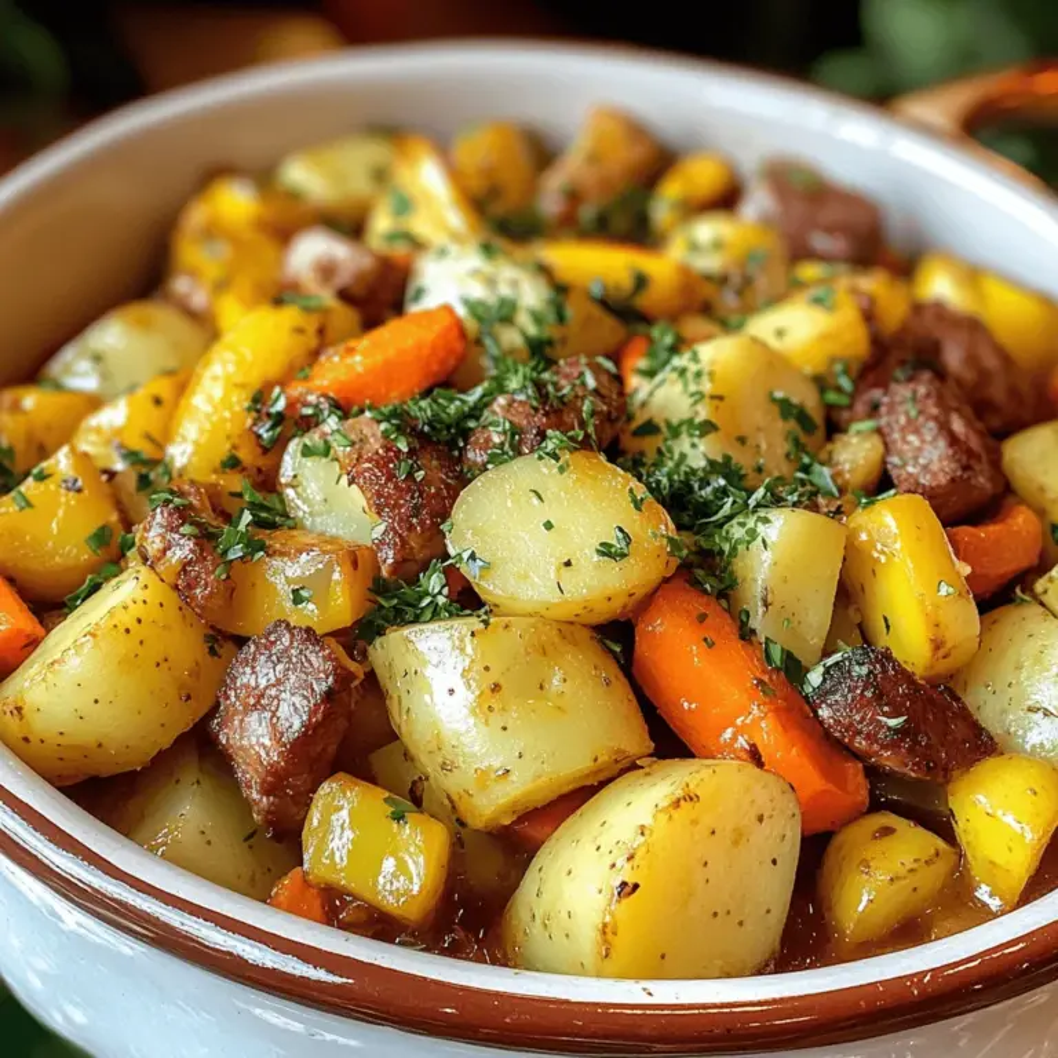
<question>Measure longest side of the orange carrot piece located at (x=740, y=704). (in cm) Just the number.</question>
<answer>5.2</answer>
<question>Measure longest side of the browned meat chunk located at (x=281, y=721). (in cm) Just the number.</question>
<answer>3.6</answer>
<question>If you stretched a string from the browned meat chunk located at (x=281, y=721) straight to the orange carrot piece located at (x=740, y=704), how long would it be (cm)? Just the number.</question>
<answer>8.0</answer>
<question>the yellow vegetable piece located at (x=729, y=407), width
(in cm) Just the number.</question>
<answer>3.8</answer>
